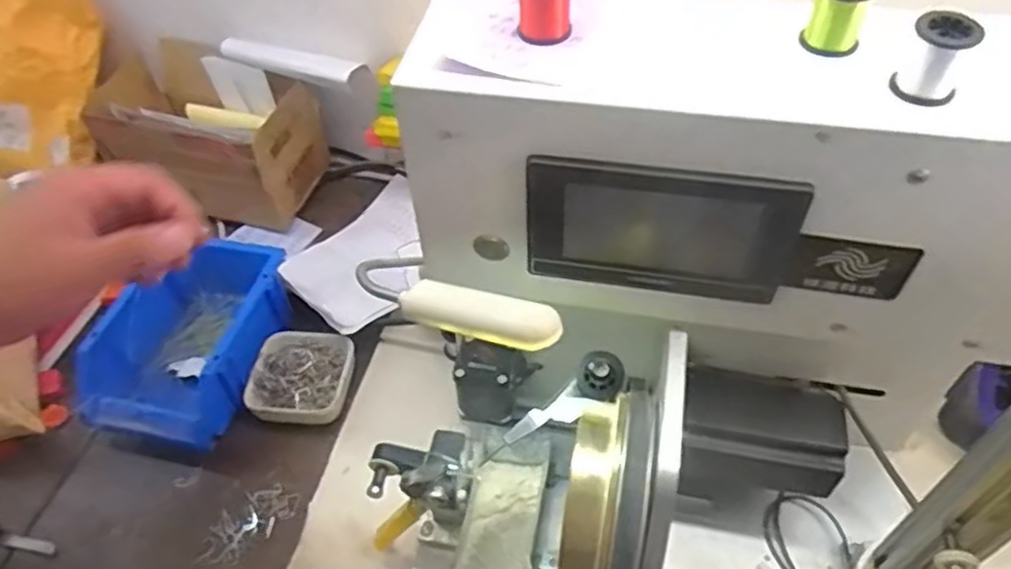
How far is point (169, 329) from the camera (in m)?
0.59
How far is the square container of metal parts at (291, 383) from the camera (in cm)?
62.4
